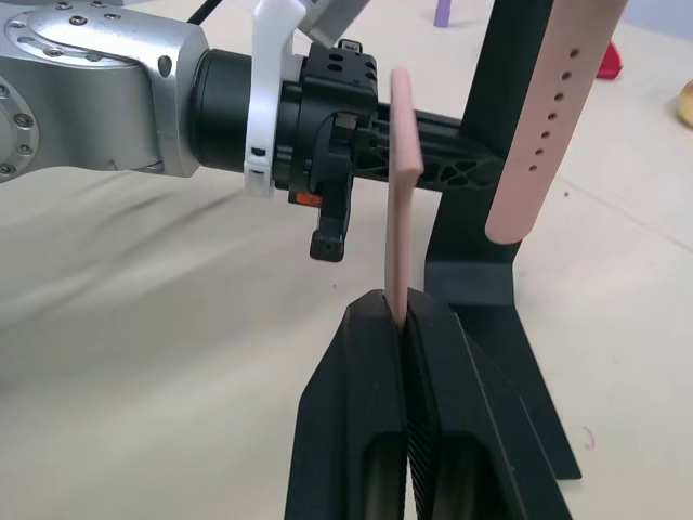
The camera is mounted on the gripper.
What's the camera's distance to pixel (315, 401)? 6.5 cm.
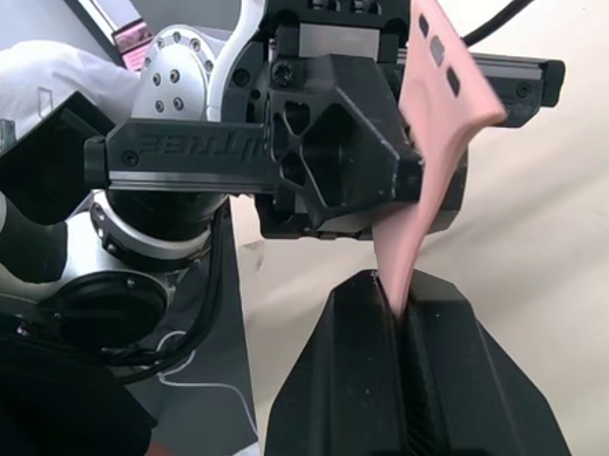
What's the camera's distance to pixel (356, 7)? 14.6 cm.
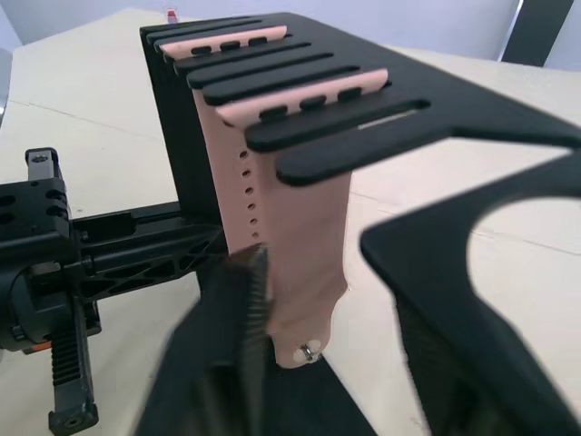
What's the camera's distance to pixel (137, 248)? 14.2 cm.
